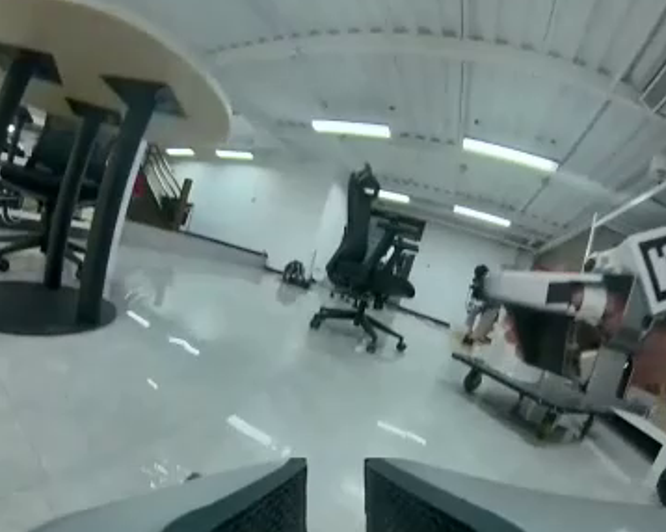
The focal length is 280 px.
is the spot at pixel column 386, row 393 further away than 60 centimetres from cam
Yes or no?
yes
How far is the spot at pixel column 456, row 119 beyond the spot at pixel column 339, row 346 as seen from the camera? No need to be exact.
The gap is 199 centimetres.
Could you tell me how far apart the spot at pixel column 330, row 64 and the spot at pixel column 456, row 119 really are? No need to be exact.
My estimate is 170 centimetres.
